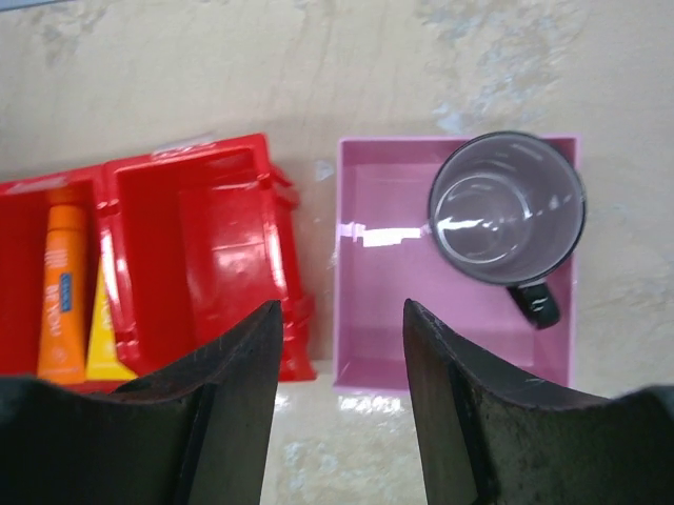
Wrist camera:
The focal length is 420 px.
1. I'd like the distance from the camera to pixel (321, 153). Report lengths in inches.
13.7 in
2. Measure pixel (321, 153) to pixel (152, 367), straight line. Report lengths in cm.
21.2 cm
